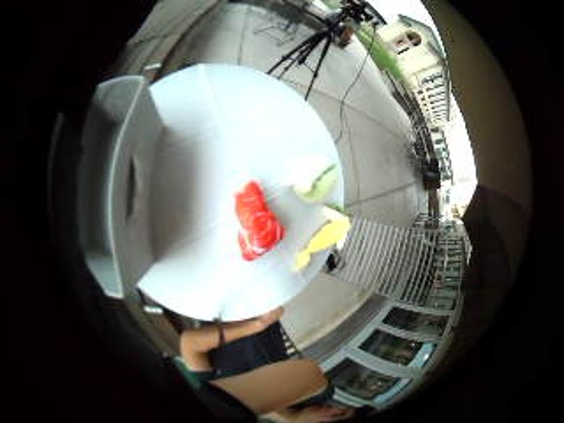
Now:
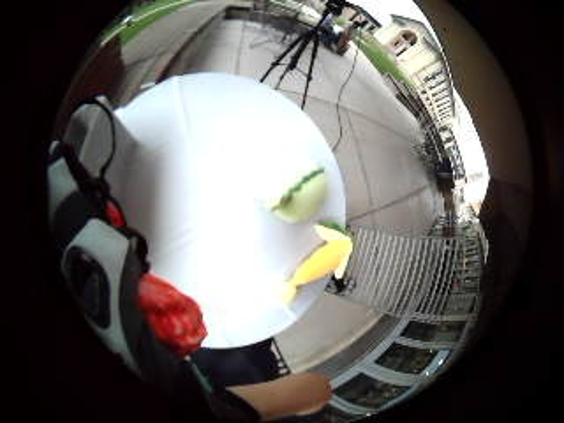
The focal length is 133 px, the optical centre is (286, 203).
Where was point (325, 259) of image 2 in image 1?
[330, 234]
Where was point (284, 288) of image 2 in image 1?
[300, 255]
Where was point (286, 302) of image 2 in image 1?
[300, 268]
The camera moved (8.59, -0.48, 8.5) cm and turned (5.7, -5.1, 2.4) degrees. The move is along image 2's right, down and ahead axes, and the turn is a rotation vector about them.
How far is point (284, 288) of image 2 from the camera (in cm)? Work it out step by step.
Match in image 1: (300, 255)
Lens distortion: too large to triangulate
Estimated depth ≈ 26.5 cm
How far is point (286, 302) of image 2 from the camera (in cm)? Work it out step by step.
Match in image 1: (300, 268)
Lens distortion: too large to triangulate
Estimated depth ≈ 26.5 cm
